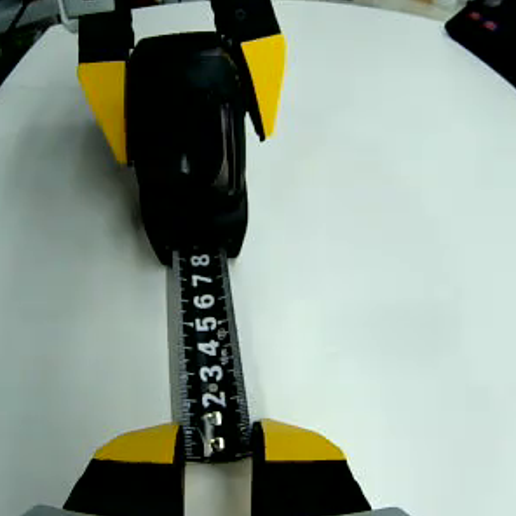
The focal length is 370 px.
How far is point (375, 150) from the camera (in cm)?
20.9
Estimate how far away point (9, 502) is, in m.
0.101
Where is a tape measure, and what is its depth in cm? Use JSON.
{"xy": [211, 408], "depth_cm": 11.8}
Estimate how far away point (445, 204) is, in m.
0.183
